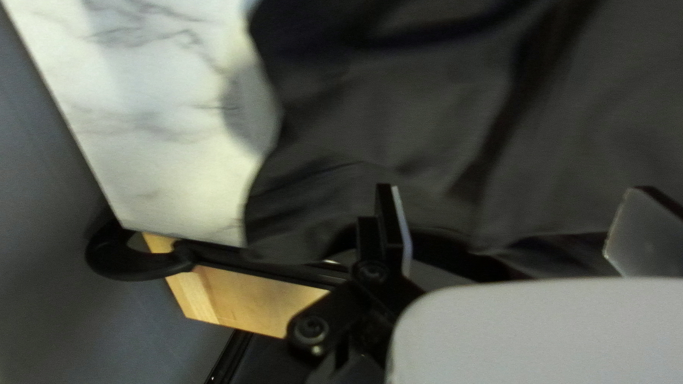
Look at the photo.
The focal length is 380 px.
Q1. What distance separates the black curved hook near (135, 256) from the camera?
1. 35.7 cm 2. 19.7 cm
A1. 1

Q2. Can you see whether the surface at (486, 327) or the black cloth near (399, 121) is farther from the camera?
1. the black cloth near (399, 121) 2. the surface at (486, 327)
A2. 1

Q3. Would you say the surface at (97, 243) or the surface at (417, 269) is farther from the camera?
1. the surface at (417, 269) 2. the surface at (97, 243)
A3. 2

